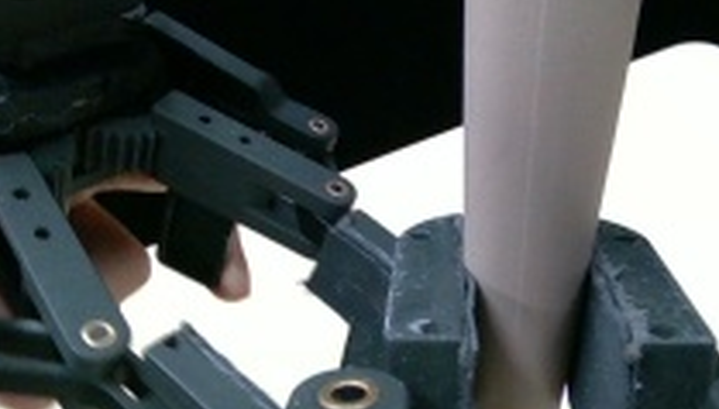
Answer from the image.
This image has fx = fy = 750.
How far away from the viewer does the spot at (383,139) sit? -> Approximately 1.242 m.
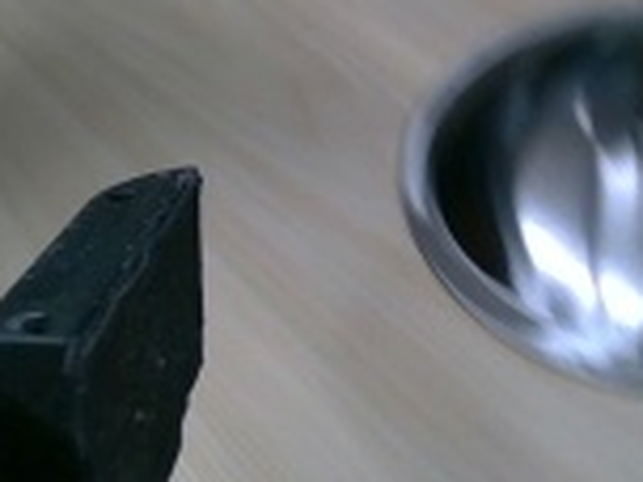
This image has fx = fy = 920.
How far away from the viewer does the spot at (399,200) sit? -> Approximately 0.261 m.
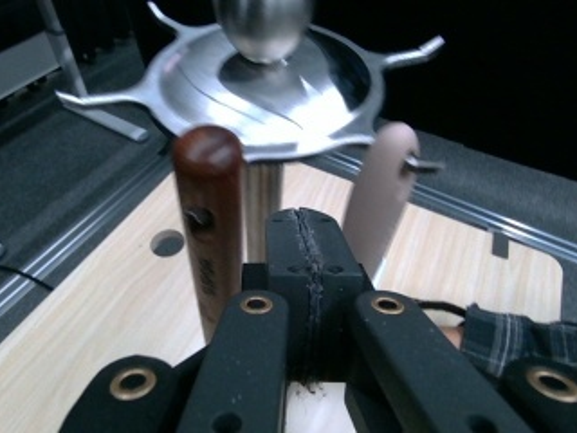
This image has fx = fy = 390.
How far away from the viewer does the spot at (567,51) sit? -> Approximately 1.065 m.
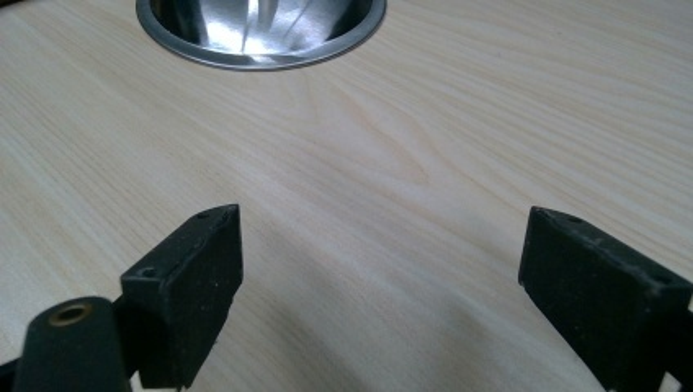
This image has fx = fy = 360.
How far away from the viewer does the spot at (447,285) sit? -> Approximately 0.122 m.
